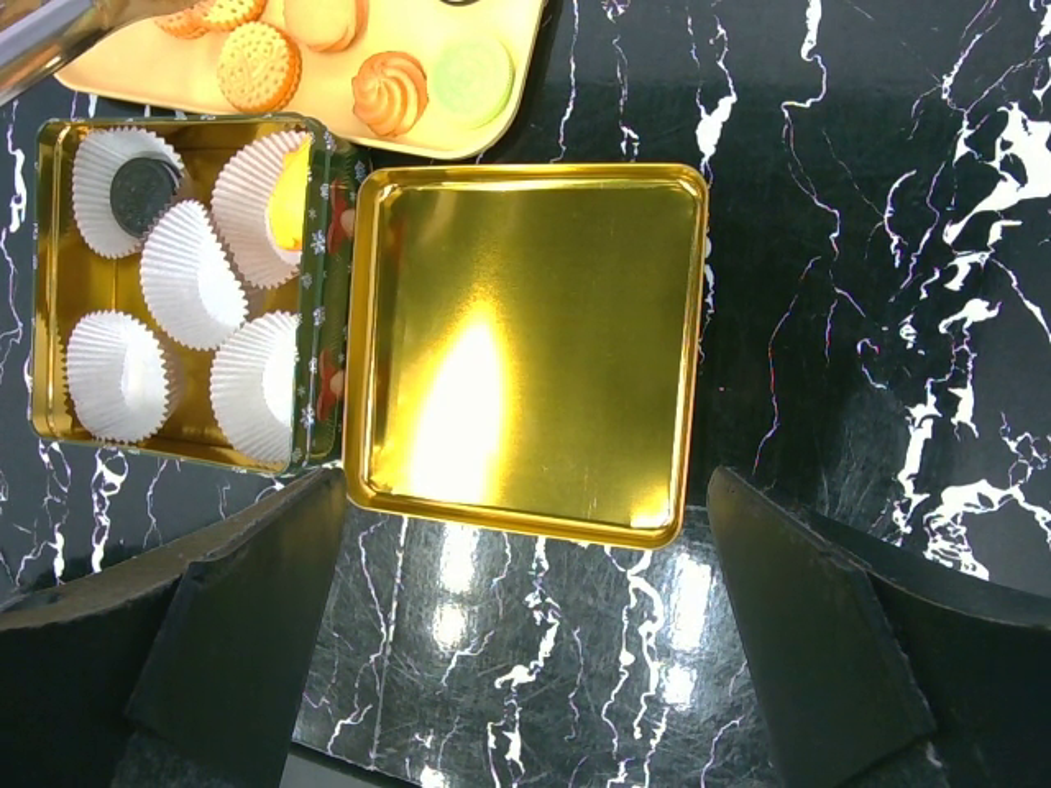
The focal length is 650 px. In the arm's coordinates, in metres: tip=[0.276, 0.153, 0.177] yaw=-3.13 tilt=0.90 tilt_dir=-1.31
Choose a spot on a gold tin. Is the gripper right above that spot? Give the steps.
Gold tin: at (78, 283)
Going straight down, the gripper lands at: (630, 439)
Error right in the picture ≈ -0.300 m
Error up in the picture ≈ 0.085 m
Picture right, in the arm's axes = (cos(yaw), sin(yaw)) = (cos(-3.13), sin(-3.13)) = (-1.000, -0.012)
Picture up, in the arm's axes = (-sin(yaw), cos(yaw)) = (0.012, -1.000)
Move = error right × picture right + error up × picture up = -0.300 × (-1.000, -0.012) + 0.085 × (0.012, -1.000) = (0.301, -0.081) m
Goal = tip + move = (0.276, 0.153) + (0.301, -0.081) = (0.577, 0.072) m
Length of the move = √(0.301² + (-0.081)²) = 0.312 m
Lined up (within 0.02 m)? 0.312 ≥ 0.02, so no
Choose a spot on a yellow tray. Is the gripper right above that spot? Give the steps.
Yellow tray: at (411, 25)
Going straight down, the gripper lands at: (630, 439)
Error right in the picture ≈ -0.109 m
Error up in the picture ≈ 0.210 m
Picture right, in the arm's axes = (cos(yaw), sin(yaw)) = (cos(-3.13), sin(-3.13)) = (-1.000, -0.012)
Picture up, in the arm's axes = (-sin(yaw), cos(yaw)) = (0.012, -1.000)
Move = error right × picture right + error up × picture up = -0.109 × (-1.000, -0.012) + 0.210 × (0.012, -1.000) = (0.112, -0.209) m
Goal = tip + move = (0.276, 0.153) + (0.112, -0.209) = (0.388, -0.056) m
Length of the move = √(0.112² + (-0.209)²) = 0.237 m
Lined up (within 0.02 m)? 0.237 ≥ 0.02, so no
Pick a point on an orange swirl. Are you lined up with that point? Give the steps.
Orange swirl: at (391, 81)
Going straight down, the gripper lands at: (630, 439)
Error right in the picture ≈ -0.113 m
Error up in the picture ≈ 0.177 m
Picture right, in the arm's axes = (cos(yaw), sin(yaw)) = (cos(-3.13), sin(-3.13)) = (-1.000, -0.012)
Picture up, in the arm's axes = (-sin(yaw), cos(yaw)) = (0.012, -1.000)
Move = error right × picture right + error up × picture up = -0.113 × (-1.000, -0.012) + 0.177 × (0.012, -1.000) = (0.115, -0.176) m
Goal = tip + move = (0.276, 0.153) + (0.115, -0.176) = (0.391, -0.023) m
Length of the move = √(0.115² + (-0.176)²) = 0.210 m
Lined up (within 0.02 m)? 0.210 ≥ 0.02, so no
